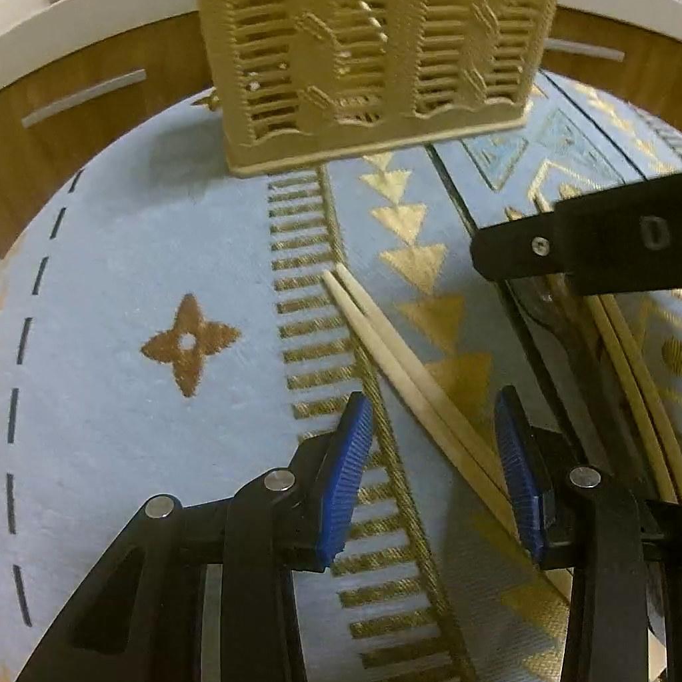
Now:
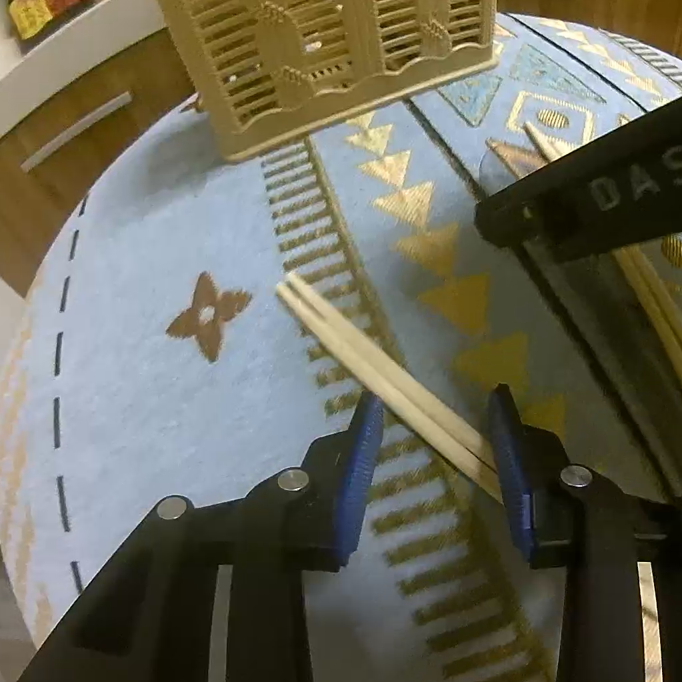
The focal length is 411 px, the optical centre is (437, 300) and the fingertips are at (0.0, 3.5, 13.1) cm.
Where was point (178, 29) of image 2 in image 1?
[210, 18]
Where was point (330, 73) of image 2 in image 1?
[357, 103]
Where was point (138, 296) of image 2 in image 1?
[118, 300]
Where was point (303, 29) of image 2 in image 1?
[340, 51]
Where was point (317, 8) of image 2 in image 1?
[359, 31]
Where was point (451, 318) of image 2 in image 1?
[445, 399]
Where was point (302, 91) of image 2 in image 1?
[324, 115]
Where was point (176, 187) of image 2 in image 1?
[175, 187]
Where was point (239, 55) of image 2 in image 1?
[268, 64]
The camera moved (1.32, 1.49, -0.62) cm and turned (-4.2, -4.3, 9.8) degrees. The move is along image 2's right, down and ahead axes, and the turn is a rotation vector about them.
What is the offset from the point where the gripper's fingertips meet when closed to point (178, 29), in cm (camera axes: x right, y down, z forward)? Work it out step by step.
Same point in image 1: (210, 18)
Lens distortion: too large to triangulate
Depth ~ 12.7 cm
Right of the camera ~ -11.7 cm
Down from the camera ~ -12.2 cm
From the fingertips = (right, down, depth) - fingertips = (-11.7, -12.2, 12.7) - (0.0, 3.5, 13.1) = (-11.7, -15.7, -0.4) cm
Between the fingers? no
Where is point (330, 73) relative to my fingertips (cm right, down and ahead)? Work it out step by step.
Same point in image 1: (357, 103)
Lens distortion: too large to triangulate
Depth ~ 18.6 cm
Right of the camera ~ -5.6 cm
Down from the camera ~ -11.9 cm
From the fingertips = (right, down, depth) - fingertips = (-5.6, -11.9, 18.6) - (0.0, 3.5, 13.1) = (-5.6, -15.4, 5.5) cm
Between the fingers? no
